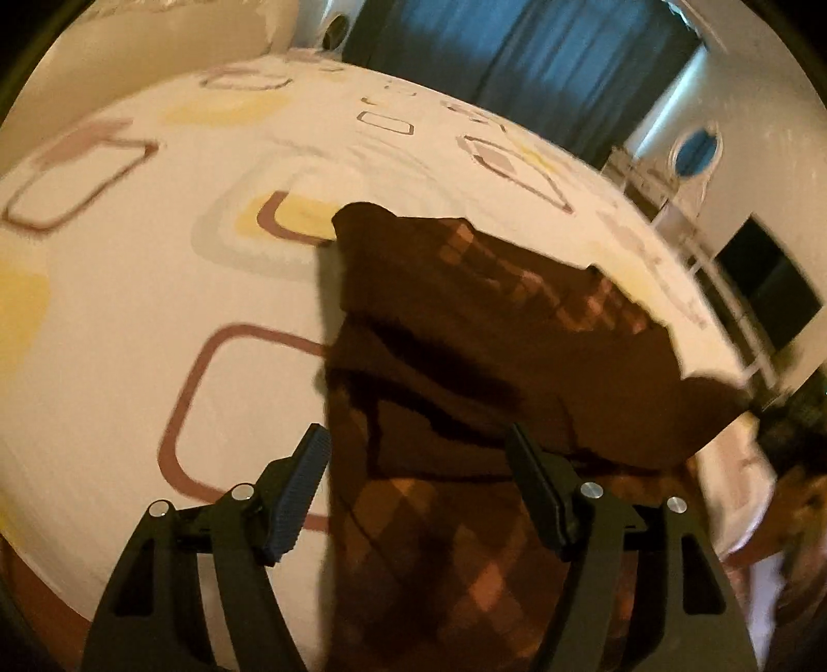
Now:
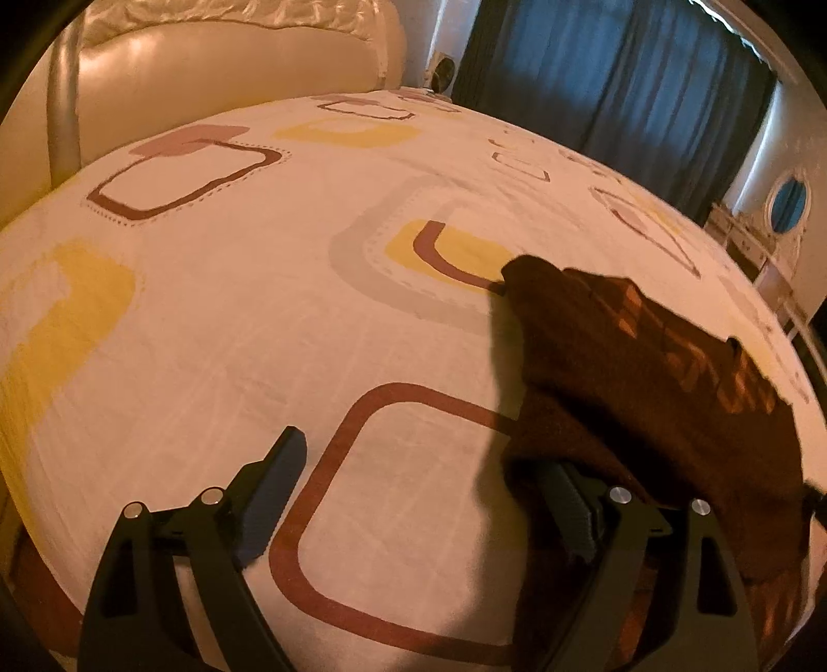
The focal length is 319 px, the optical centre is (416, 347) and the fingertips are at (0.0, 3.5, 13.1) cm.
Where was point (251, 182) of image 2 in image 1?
[132, 179]
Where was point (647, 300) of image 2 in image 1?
[482, 235]
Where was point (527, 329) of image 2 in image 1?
[347, 269]
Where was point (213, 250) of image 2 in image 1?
[104, 249]
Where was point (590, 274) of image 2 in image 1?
[419, 218]
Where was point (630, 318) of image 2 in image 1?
[454, 253]
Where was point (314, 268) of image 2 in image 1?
[180, 250]
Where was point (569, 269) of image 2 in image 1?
[399, 216]
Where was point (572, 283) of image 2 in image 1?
[397, 225]
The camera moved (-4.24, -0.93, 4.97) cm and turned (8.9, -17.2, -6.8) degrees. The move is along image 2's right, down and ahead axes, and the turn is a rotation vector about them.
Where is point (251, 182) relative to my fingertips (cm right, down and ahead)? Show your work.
Same point in image 1: (132, 179)
Lens distortion: too large to triangulate
Depth ≈ 23.8 cm
Right of the camera ≈ -15.3 cm
Down from the camera ≈ -15.4 cm
From the fingertips = (right, down, depth) − fingertips = (-15.3, -15.4, 23.8) − (0.0, 3.5, 13.1) = (-15.3, -18.9, 10.7) cm
Would the fingertips close on that exact spot? no
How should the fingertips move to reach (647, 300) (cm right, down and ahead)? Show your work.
Same point in image 1: (482, 235)
Lens distortion: too large to triangulate
Depth ≈ 22.6 cm
Right of the camera ≈ 20.6 cm
Down from the camera ≈ -4.2 cm
From the fingertips = (right, down, depth) − fingertips = (20.6, -4.2, 22.6) − (0.0, 3.5, 13.1) = (20.6, -7.7, 9.5) cm
Would the fingertips close on that exact spot? no
